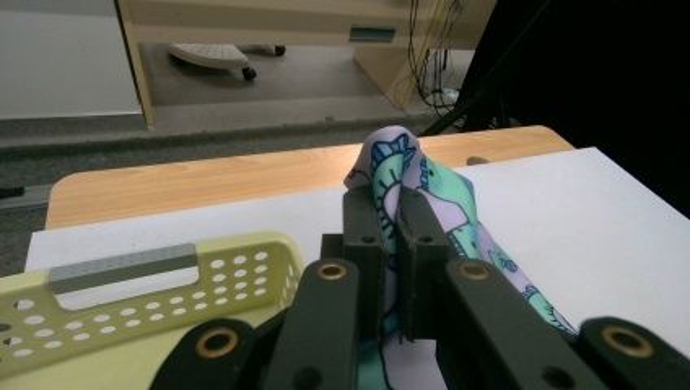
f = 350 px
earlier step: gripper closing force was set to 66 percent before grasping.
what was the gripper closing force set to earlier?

it was set to 66 percent.

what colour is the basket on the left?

the basket is a pale yellow-green.

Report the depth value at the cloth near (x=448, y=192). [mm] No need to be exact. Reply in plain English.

Around 142 millimeters.

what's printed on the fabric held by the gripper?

cartoon-style animal shapes with dark outlines

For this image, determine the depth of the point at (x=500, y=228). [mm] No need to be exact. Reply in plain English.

Close to 427 millimeters.

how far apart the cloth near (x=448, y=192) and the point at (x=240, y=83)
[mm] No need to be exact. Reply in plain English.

I get 1712 millimeters.

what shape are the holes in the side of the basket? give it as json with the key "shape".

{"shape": "oval"}

